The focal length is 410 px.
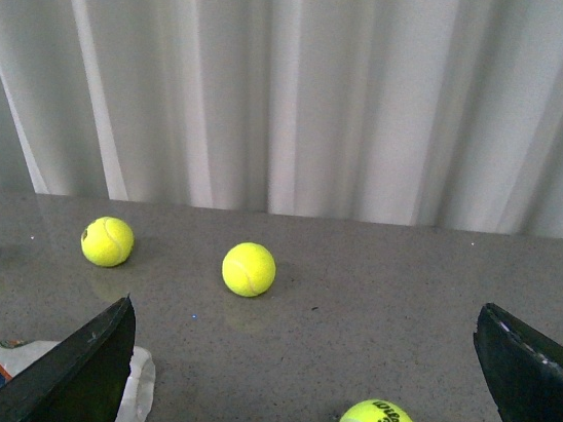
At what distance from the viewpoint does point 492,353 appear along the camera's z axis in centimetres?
9.4

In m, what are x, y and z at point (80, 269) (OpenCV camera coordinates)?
(-0.278, 0.081, 0.552)

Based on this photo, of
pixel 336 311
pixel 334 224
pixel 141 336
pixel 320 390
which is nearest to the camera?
pixel 320 390

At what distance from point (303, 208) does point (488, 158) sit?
0.983ft

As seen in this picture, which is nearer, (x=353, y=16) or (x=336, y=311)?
(x=336, y=311)

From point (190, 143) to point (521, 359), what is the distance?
63.8 centimetres

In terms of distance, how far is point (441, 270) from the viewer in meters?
0.592

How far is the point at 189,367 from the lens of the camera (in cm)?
42.2

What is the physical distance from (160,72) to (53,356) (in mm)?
631

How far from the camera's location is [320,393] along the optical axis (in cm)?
40.2

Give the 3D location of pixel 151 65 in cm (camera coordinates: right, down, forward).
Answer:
(-20.2, -22.6, 63.0)

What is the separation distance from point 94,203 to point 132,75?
237mm

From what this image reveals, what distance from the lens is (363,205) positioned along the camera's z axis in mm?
716

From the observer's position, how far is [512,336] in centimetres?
8.7

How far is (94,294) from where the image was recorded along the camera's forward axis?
1.675 feet

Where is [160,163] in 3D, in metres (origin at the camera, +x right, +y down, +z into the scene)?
(-0.215, -0.084, 0.722)

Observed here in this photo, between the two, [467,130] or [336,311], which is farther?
[467,130]

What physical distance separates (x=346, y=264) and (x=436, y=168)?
226mm

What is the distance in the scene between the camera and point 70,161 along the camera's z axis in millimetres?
724

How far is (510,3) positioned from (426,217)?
13.19 inches

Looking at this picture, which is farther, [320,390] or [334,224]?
[334,224]

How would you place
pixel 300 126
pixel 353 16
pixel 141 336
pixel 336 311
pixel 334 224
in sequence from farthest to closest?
1. pixel 334 224
2. pixel 300 126
3. pixel 353 16
4. pixel 336 311
5. pixel 141 336

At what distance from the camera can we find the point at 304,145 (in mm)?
646
